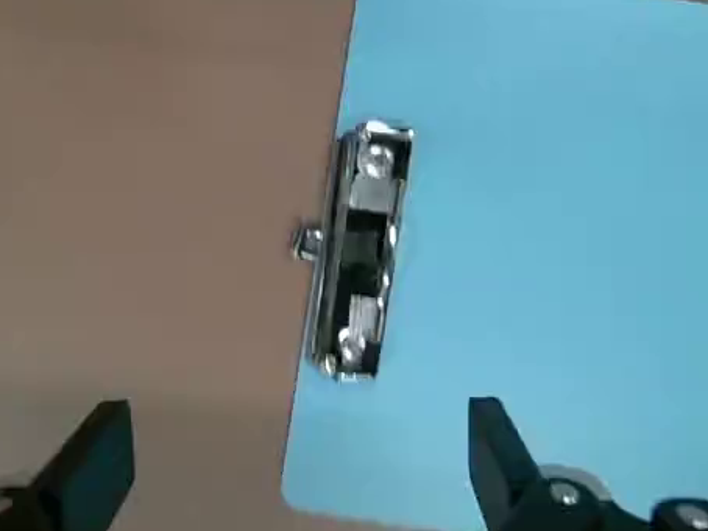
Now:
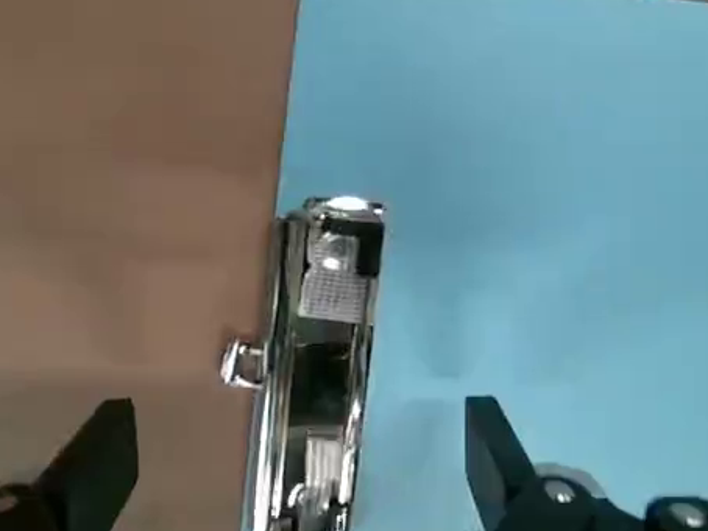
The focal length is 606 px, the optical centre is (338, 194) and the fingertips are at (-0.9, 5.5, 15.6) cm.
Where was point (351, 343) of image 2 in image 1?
[385, 228]
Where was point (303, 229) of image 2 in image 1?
[354, 144]
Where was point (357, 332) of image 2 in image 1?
[389, 220]
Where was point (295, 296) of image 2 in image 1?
[346, 193]
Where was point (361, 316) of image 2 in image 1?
[392, 208]
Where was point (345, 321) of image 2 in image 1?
[381, 212]
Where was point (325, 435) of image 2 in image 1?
[364, 293]
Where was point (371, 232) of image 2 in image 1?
[403, 148]
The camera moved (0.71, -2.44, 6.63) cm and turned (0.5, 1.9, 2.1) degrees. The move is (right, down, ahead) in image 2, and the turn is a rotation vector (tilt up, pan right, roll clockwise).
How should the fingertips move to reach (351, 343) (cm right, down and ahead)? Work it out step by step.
Match in image 1: (385, 228)
Lens distortion: small
Corrected for the turn = (385, 228) rotated by (-0.5, -1.9, -2.1) degrees = (366, 232)
Shift in y = 232 - 343 = -111 px
Pixels from centre = 232 - 194 = 38 px
Depth = (focal length * move down - pixels from centre * move ahead) / shift = (606 * (-2.44) - 38 * 6.63) / (-111) = (-1478.64 - 251.94) / (-111) = -1730.58 / (-111) = 15.6 cm
Right of the camera = (x - centre x) * depth / focal length = (351 - 338) * 15.6 / 606 = 0.3 cm
Down from the camera = (y - centre y) * depth / focal length = (343 - 194) * 15.6 / 606 = 3.8 cm
From the fingertips = (right, down, depth) - fingertips = (0.3, 3.8, 15.6) - (-0.9, 5.5, 15.6) = (1.2, -1.7, 0.0) cm
If I closed now, would that point be between the fingertips? maybe
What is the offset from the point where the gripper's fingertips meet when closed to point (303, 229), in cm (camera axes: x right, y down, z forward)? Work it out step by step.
Match in image 1: (354, 144)
Lens distortion: small
Corrected for the turn = (354, 144) rotated by (-0.5, -1.9, -2.1) degrees = (332, 149)
Shift in y = 149 - 229 = -80 px
Pixels from centre = 149 - 194 = -45 px
Depth = (focal length * move down - pixels from centre * move ahead) / shift = (606 * (-2.44) - (-45) * 6.63) / (-80) = (-1478.64 - (-298.35)) / (-80) = -1180.29 / (-80) = 14.8 cm
Right of the camera = (x - centre x) * depth / focal length = (303 - 338) * 14.8 / 606 = -0.9 cm
Down from the camera = (y - centre y) * depth / focal length = (229 - 194) * 14.8 / 606 = 0.9 cm
From the fingertips = (right, down, depth) - fingertips = (-0.9, 0.9, 14.8) - (-0.9, 5.5, 15.6) = (0.0, -4.6, -0.8) cm
If I closed now, would that point be between the fingertips? no
